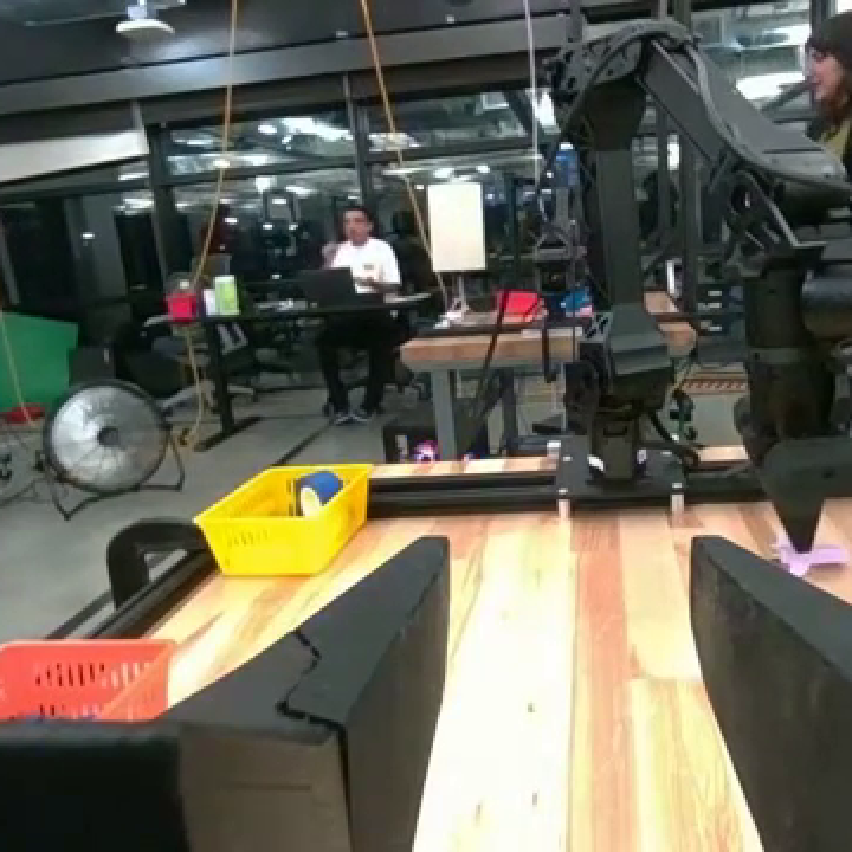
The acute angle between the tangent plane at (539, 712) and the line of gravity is 90°.
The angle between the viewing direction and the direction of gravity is 76°.
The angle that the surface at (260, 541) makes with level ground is 86°.
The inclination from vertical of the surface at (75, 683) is 9°.
